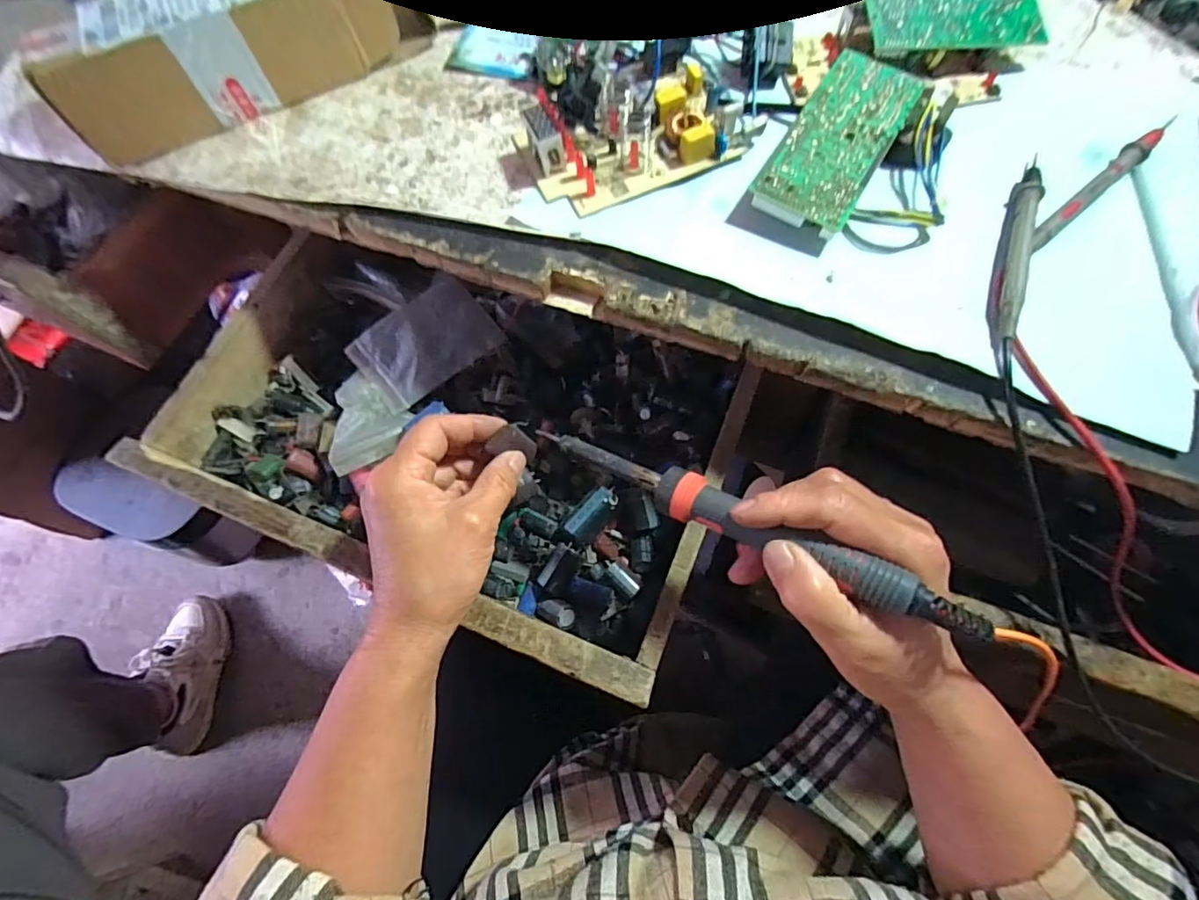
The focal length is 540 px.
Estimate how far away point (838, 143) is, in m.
0.30
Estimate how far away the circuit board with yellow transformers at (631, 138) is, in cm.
32.4
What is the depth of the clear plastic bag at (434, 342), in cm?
41.0
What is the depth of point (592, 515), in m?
0.37
